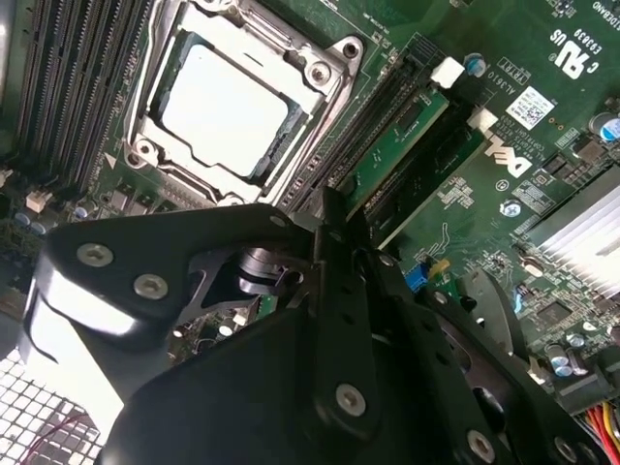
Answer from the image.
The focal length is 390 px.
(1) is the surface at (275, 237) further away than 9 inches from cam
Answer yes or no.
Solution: no
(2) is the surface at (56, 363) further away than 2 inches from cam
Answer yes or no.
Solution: yes
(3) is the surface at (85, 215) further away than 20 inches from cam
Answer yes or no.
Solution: no
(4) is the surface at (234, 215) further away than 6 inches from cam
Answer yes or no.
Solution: no
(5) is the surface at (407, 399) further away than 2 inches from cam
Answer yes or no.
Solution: yes
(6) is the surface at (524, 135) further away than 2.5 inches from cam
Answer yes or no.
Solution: yes
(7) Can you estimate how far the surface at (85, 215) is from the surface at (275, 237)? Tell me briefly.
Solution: roughly 5.1 inches
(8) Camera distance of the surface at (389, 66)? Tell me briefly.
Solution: 5.6 inches from the camera.
